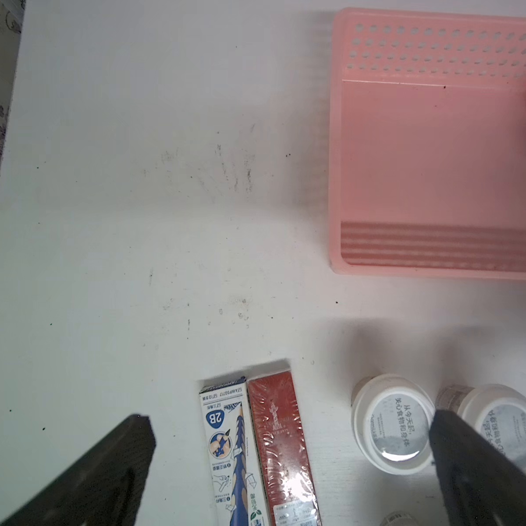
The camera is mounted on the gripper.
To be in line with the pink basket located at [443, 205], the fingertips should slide 178 mm to the right.
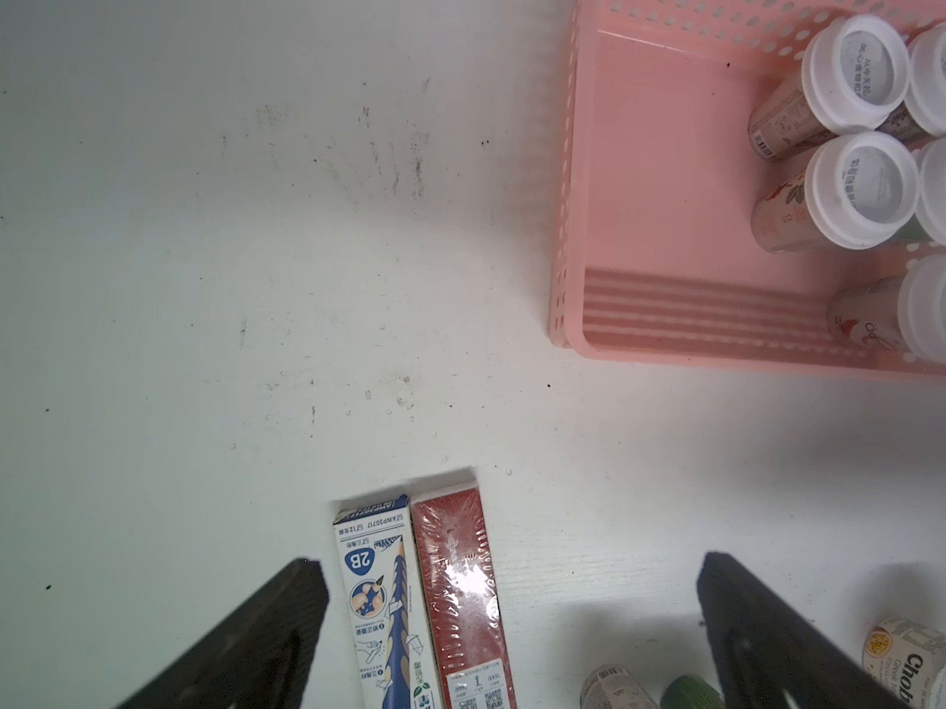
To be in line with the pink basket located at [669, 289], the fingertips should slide 124 mm to the right.
